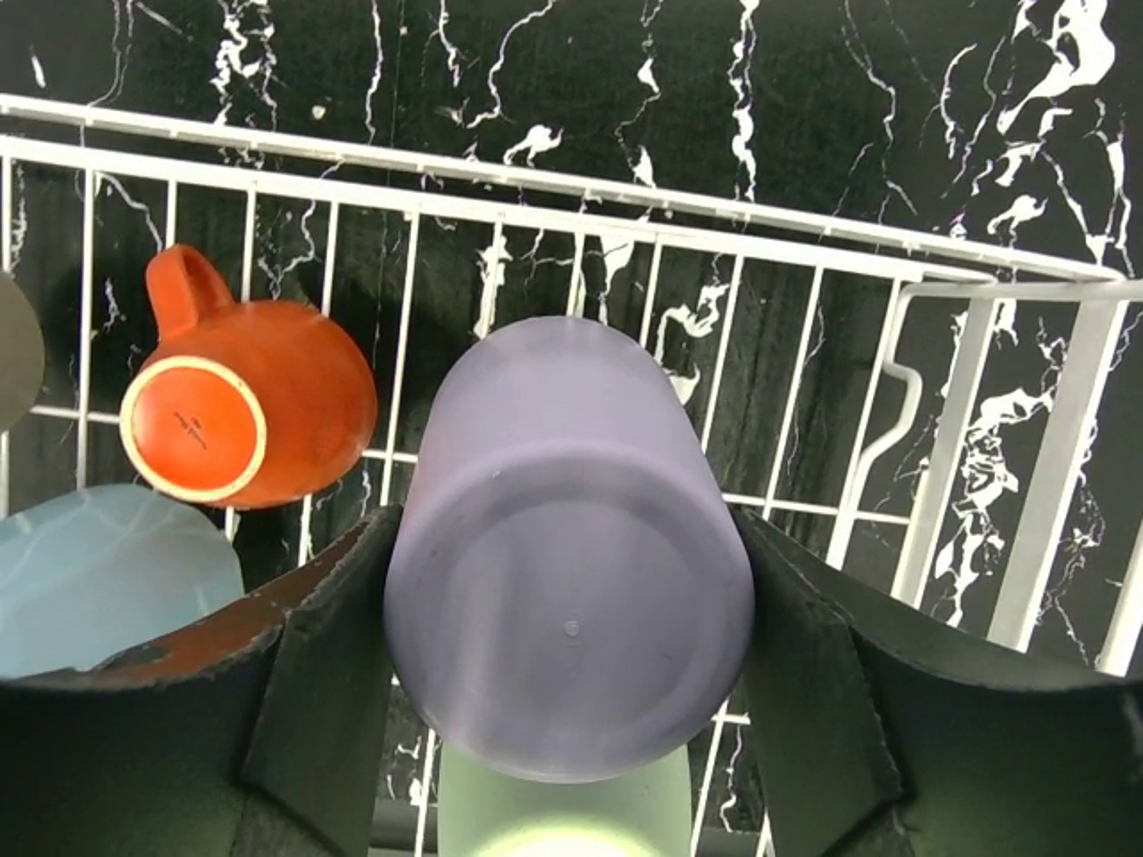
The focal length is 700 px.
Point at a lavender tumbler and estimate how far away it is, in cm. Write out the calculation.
Pixel: (568, 590)
Opposite edges: (405, 512), (752, 598)
Span in pixels = √((752 − 405)² + (598 − 512)²) = 357 px
Physical span ≈ 5.7 cm
Distance from the camera = focal length × physical span ÷ span in pixels = 700 × 5.7 ÷ 357 = 11.2 cm
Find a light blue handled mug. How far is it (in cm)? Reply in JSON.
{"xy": [109, 566], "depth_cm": 19.3}
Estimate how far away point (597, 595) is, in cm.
10.8
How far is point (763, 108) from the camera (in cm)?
26.1
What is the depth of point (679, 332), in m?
0.28
